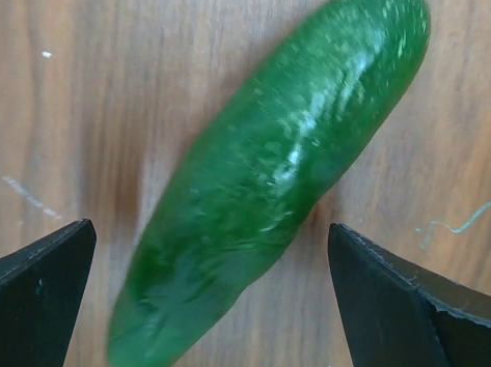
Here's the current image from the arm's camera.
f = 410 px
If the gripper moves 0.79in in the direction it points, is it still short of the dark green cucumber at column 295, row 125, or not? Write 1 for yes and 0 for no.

0

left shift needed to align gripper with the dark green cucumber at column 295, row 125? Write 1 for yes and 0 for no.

0

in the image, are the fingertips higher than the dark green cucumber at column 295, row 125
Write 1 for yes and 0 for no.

0

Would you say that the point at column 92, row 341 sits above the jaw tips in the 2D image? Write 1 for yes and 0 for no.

0

